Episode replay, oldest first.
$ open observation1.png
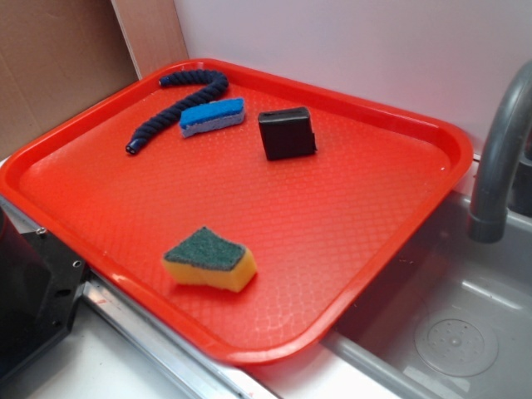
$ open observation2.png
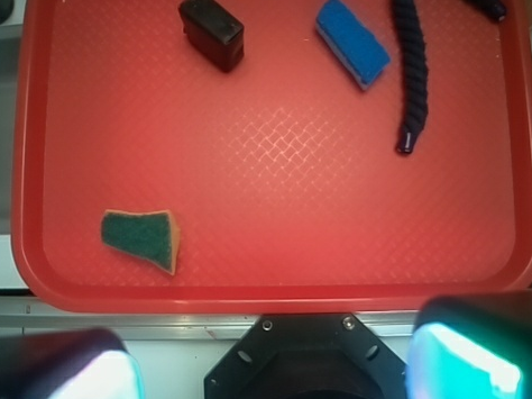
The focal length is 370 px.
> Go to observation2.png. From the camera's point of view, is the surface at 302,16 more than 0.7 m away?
No
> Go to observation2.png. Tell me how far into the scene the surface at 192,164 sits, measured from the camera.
About 0.289 m
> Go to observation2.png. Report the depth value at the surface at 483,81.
About 0.296 m
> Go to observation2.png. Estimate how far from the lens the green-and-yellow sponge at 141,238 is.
About 0.270 m
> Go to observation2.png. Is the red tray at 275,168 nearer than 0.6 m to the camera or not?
Yes
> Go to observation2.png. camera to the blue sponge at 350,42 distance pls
About 0.288 m
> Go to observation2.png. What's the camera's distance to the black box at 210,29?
About 0.259 m
